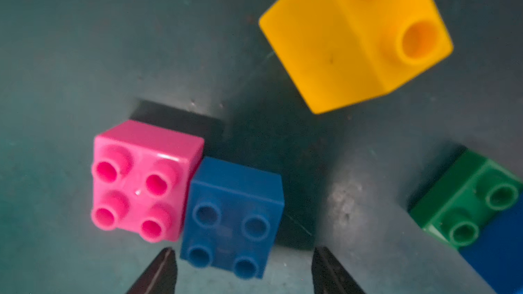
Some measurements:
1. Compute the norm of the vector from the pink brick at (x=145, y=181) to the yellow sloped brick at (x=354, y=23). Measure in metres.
It comes to 0.071 meters.
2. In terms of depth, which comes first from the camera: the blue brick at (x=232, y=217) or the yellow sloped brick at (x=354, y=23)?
The yellow sloped brick is closer.
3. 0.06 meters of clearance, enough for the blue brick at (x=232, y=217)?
Yes
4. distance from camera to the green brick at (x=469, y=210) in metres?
0.082 meters or so.
